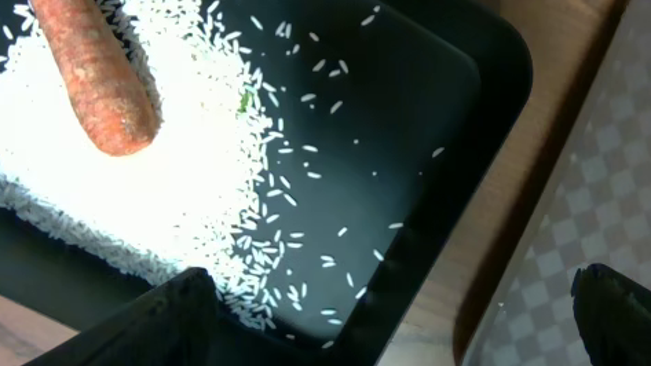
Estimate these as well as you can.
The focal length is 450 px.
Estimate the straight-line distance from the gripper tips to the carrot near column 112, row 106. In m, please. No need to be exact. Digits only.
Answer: 0.14
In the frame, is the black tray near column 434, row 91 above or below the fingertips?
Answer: above
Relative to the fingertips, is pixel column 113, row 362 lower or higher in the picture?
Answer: lower
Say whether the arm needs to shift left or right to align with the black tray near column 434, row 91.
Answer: right
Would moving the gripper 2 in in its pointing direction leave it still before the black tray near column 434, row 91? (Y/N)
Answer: Y
